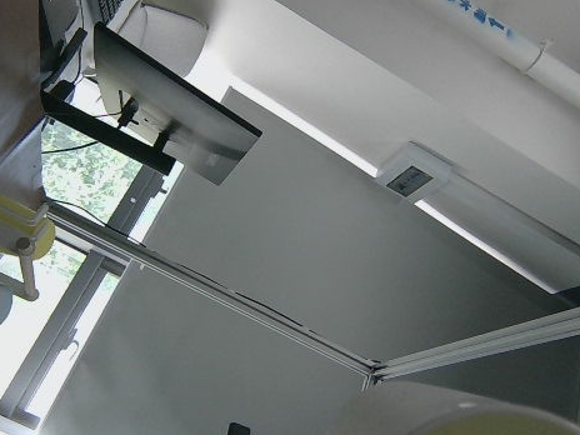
In camera coordinates, the spot at (165,210) has a depth of 2.59 meters.
In camera coordinates, the spot at (320,196) has a depth of 2.84 meters.
In camera coordinates, the spot at (148,91) has a depth of 1.03 meters.
In camera coordinates, the spot at (493,65) has a depth of 2.48 meters.
In camera coordinates, the spot at (73,391) has a depth of 2.29 meters.
In camera coordinates, the spot at (418,81) has a depth of 2.34 meters.
